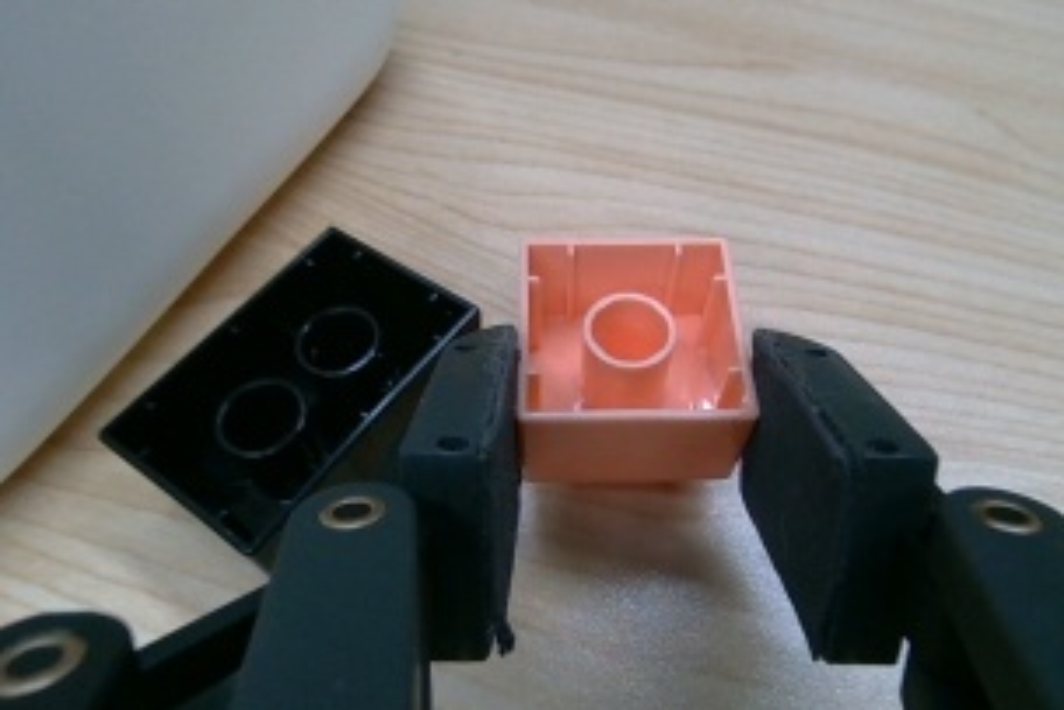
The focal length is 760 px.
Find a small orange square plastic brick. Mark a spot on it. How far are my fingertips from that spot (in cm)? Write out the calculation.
Where the fingertips would meet: pixel (633, 411), depth: about 11.2 cm
Small orange square plastic brick: pixel (673, 424), depth: about 9.4 cm
Forward = object depth - fingertip depth = 9.4 - 11.2 = -1.8 cm
Right of the fingertips: about 0.4 cm
Down from the fingertips: about 0.1 cm
Total distance = sqrt(forward^2 + right^2 + down^2) = sqrt((-1.8)^2 + 0.4^2 + 0.1^2) = 1.8 cm
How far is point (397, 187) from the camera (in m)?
0.164
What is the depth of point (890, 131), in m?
0.171
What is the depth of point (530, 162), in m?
0.168
